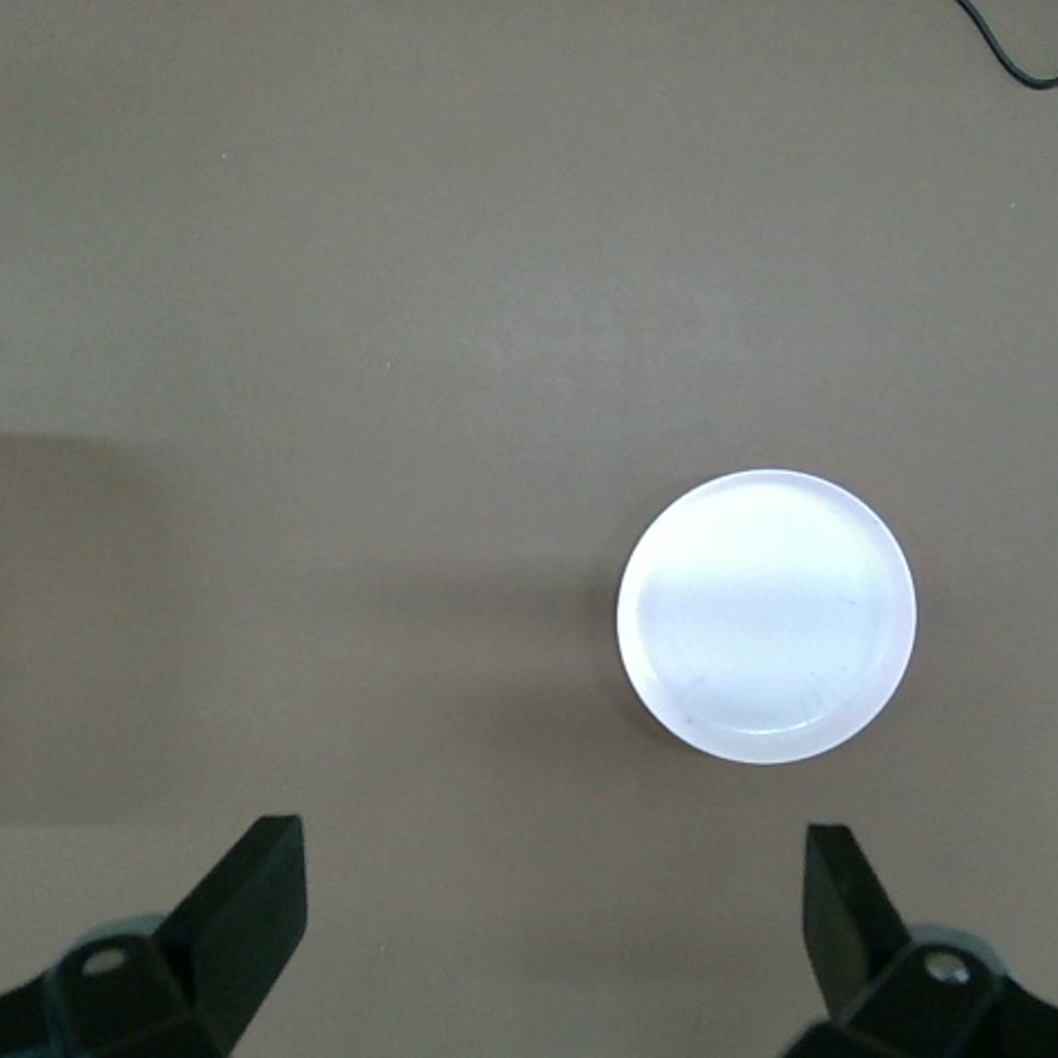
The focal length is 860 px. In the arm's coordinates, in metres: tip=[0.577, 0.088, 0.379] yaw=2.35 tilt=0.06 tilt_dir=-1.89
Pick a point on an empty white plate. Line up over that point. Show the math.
Empty white plate: pixel (768, 620)
Going straight down, the gripper lands at: (611, 586)
Gap right in the image ~ 0.100 m
Gap up in the image ~ -0.023 m
Image right, in the arm's axes = (cos(yaw), sin(yaw)) = (cos(2.35), sin(2.35)) = (-0.703, 0.711)
Image up, in the arm's axes = (-sin(yaw), cos(yaw)) = (-0.711, -0.703)
Move = gap right * image right + gap up * image up = 0.100 * (-0.703, 0.711) + (-0.023) * (-0.711, -0.703) = (-0.054, 0.087) m
Target = tip + move = (0.577, 0.088) + (-0.054, 0.087) = (0.523, 0.175) m
Distance to move = sqrt((-0.054)**2 + 0.087**2) = 0.102 m
Already lined up (within 0.02 m)? 0.102 >= 0.02, so no
